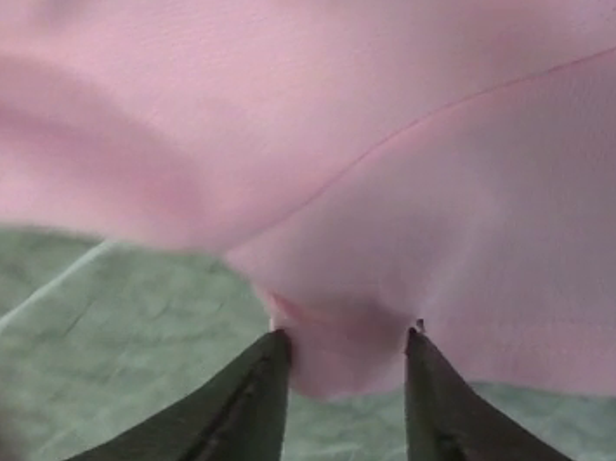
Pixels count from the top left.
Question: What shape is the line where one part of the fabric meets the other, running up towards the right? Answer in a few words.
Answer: A gently curved diagonal line

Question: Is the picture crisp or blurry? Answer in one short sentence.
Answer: The picture is soft and blurry, with little fine detail visible.

Question: Looking at this photo, what's the depth of the pink t-shirt seen at x=493, y=28, in m?
Answer: 0.116 m.

Question: Taking pixel x=353, y=33 as the closer one, how much farther is pixel x=184, y=314, in m?
Answer: 0.040 m.

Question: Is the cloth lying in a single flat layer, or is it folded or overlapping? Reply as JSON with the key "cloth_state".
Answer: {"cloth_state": "folded or overlapping"}

Question: How far is pixel x=273, y=246 from me, looking through this camera, in m?
Answer: 0.136 m.

